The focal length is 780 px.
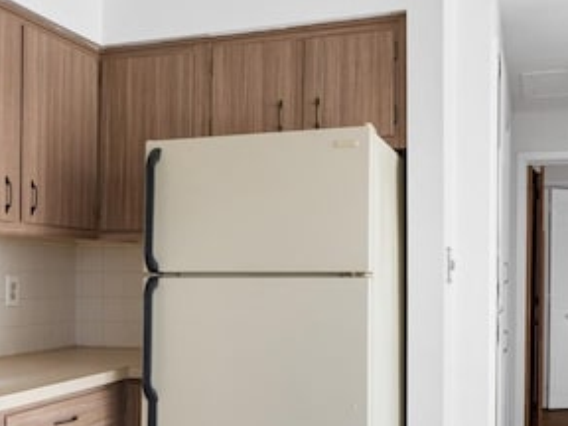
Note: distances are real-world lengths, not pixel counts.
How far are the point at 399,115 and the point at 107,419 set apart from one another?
4.94 ft

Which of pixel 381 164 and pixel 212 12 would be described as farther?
pixel 212 12

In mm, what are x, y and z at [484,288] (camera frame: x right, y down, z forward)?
(798, 306, 3131)

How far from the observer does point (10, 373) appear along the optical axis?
8.51ft

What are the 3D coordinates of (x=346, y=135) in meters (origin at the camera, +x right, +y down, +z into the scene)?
(0.19, -0.23, 2.45)

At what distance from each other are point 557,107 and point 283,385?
4.06 metres

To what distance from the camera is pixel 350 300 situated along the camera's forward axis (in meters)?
2.40

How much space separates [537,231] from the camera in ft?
19.8

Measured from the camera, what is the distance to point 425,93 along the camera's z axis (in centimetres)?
283

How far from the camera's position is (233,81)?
3099 millimetres

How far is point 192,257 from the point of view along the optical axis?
2.58 m

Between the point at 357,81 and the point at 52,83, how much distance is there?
115 cm

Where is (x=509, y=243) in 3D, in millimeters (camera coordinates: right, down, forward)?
(1535, 215, 5378)

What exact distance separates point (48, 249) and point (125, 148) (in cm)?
60

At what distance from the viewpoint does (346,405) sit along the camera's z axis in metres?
2.39

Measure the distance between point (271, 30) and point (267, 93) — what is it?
0.24 metres

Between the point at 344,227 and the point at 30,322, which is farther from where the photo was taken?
the point at 30,322

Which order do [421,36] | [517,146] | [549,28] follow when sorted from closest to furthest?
[421,36]
[549,28]
[517,146]

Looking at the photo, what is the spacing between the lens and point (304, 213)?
2465 millimetres

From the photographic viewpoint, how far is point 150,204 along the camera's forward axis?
2.64 m

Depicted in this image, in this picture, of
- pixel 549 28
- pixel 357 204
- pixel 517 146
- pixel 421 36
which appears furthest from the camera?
pixel 517 146

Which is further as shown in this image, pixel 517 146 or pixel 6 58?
pixel 517 146

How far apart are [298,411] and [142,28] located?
5.65ft
